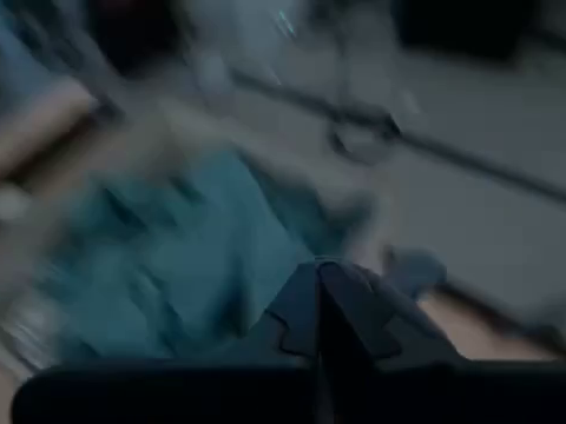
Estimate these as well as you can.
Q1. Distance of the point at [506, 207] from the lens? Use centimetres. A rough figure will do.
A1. Roughly 147 cm

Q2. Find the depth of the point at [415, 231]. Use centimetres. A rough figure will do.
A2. Roughly 144 cm

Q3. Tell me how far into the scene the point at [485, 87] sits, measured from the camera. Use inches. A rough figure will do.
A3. Roughly 73 in

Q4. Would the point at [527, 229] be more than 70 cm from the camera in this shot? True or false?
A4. True

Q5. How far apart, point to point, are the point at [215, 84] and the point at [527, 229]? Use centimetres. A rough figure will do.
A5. Roughly 161 cm

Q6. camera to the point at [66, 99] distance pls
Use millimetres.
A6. Roughly 746 mm

